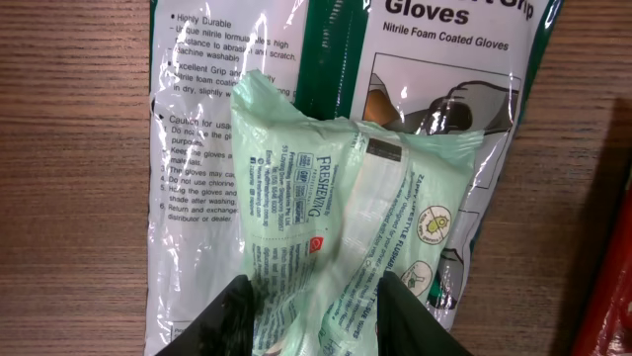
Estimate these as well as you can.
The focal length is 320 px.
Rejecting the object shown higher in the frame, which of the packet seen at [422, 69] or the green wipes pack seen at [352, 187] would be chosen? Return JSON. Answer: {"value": "the green wipes pack"}
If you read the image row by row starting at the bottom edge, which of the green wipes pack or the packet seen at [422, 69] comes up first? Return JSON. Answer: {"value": "the green wipes pack"}
